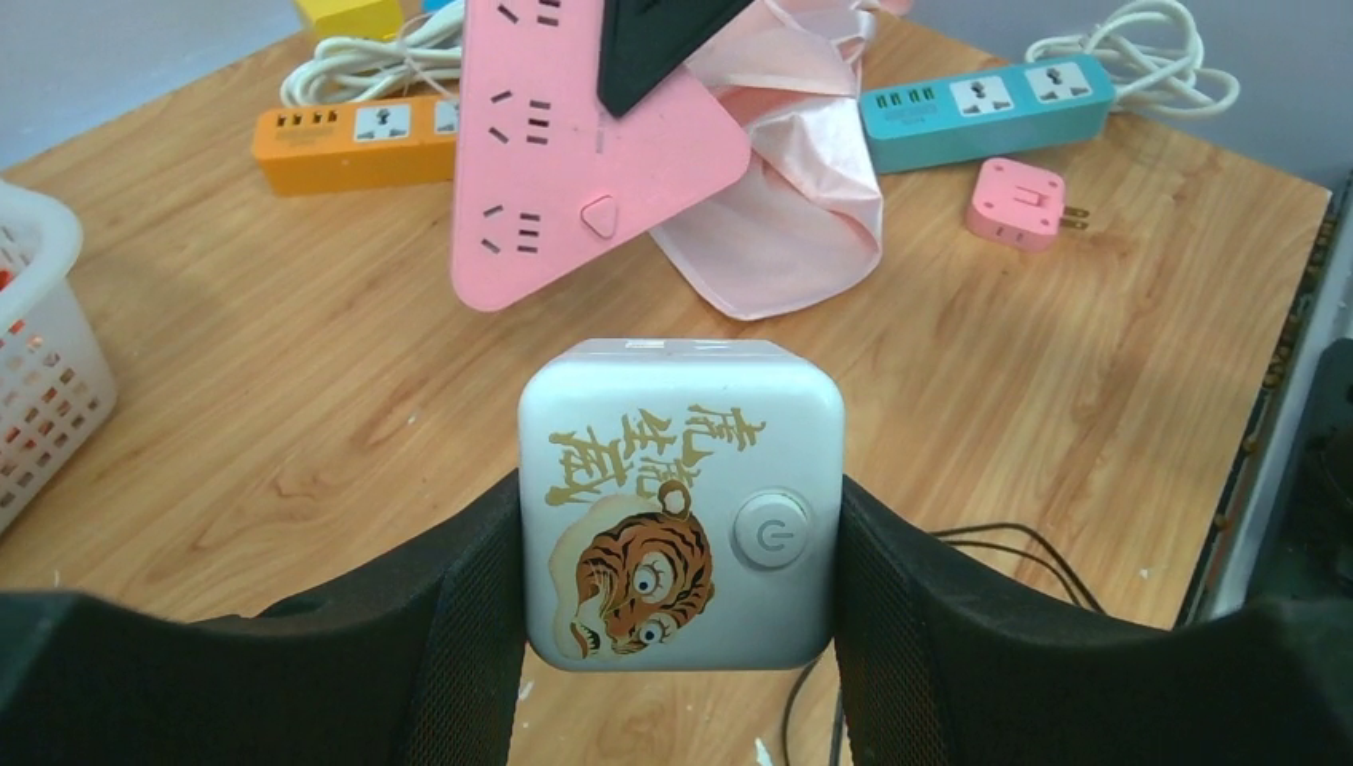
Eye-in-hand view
### Were the pink plug exchanged with an item placed at the very middle of the picture, in which direction, right or left, would the pink plug be carried?
left

### Suppose the frame gets spun around a half turn. Would the pink plug then be to the right or left of the pink power strip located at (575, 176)?
left

### Advising a photographer using on-camera flash on two matching objects: which risks being underexposed, the pink plug or the pink power strip?
the pink plug

### Judging sizes from this photo as if everything were the same distance away, would you underestimate or overestimate the size of the pink power strip relative to the pink plug?
overestimate

